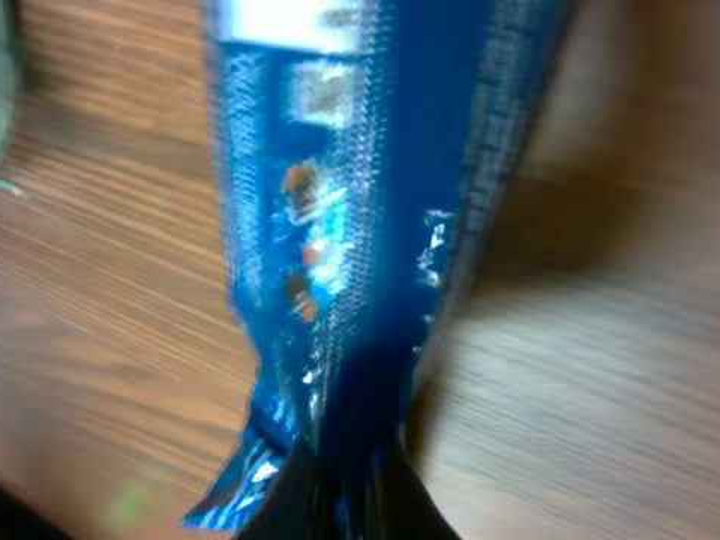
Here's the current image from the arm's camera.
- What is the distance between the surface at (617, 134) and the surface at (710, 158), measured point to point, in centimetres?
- 1.4 centimetres
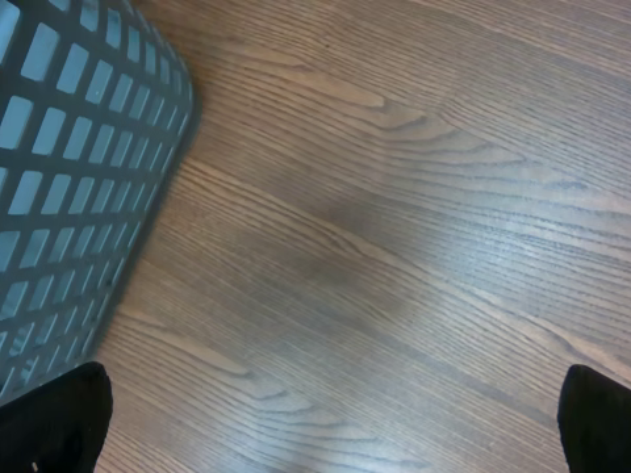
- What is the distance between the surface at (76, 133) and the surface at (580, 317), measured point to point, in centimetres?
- 40.6 centimetres
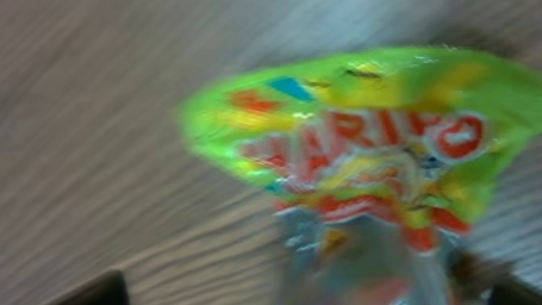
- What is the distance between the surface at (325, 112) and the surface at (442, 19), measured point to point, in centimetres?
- 6.3 centimetres
